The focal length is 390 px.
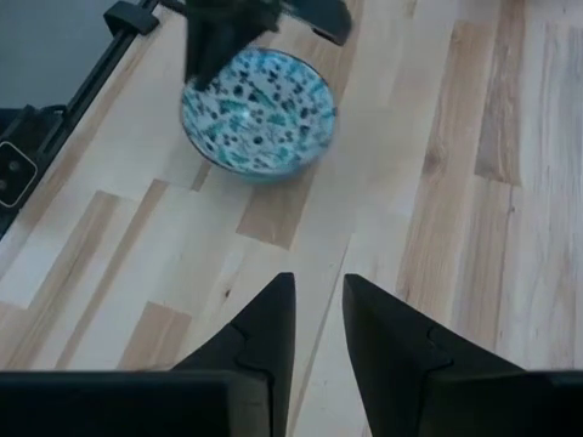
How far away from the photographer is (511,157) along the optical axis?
352 mm

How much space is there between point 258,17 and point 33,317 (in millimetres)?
281

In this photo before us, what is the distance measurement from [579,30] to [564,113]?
11.7 cm

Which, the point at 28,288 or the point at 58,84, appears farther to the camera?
the point at 58,84

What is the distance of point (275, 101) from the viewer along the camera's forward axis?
0.34 meters

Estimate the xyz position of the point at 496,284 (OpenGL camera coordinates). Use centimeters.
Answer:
(15.7, -5.1, -30.4)

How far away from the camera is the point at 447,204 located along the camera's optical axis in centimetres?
33.3

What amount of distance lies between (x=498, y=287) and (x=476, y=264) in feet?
0.07

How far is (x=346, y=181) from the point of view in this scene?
13.46 inches

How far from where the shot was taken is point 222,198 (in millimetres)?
335

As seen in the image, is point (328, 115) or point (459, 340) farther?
point (328, 115)

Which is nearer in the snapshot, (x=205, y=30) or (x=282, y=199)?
(x=205, y=30)

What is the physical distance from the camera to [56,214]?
0.33 metres

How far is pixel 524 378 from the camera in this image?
3.9 centimetres

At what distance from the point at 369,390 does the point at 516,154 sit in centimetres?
33.9

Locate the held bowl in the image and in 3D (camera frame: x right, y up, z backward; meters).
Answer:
(258, 111), at (-0.030, 0.094, -0.347)

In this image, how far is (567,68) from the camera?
39.5cm

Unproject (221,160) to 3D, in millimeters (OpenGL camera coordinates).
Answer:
(-55, 45, -308)
